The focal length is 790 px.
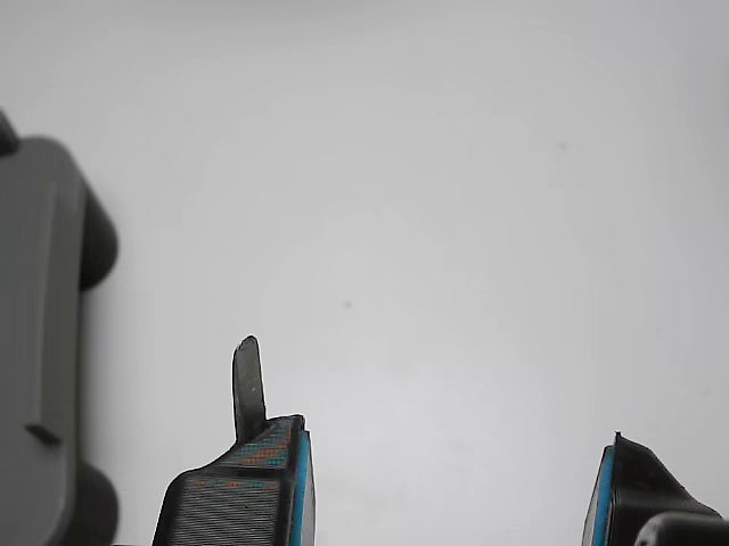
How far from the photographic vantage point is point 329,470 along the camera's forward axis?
277 mm

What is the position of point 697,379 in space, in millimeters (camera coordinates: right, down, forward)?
(127, 35, 285)

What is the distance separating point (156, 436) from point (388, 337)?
97 millimetres

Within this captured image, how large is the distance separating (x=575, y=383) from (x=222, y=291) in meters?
0.143

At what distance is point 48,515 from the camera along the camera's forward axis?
0.221 meters

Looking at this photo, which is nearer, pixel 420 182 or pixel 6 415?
pixel 6 415

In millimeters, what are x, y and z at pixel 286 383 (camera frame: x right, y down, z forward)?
(-34, 35, 293)

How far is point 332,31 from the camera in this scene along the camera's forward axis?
14.55 inches

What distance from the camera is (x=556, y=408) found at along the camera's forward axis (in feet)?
0.931

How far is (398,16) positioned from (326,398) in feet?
0.649

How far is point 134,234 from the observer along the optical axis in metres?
0.324

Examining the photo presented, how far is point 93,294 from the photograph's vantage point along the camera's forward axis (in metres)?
0.313

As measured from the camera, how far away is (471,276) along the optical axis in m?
0.309

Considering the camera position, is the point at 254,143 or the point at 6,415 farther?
the point at 254,143

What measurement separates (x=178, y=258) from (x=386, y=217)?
88 millimetres

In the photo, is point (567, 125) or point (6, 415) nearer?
point (6, 415)

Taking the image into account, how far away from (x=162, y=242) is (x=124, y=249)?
0.058 ft

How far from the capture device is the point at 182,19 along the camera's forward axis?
1.245ft

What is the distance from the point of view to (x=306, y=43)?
1.203 feet

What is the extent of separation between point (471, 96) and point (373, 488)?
18.1 centimetres

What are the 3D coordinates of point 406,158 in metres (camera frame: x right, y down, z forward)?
(0.012, -0.057, 0.334)
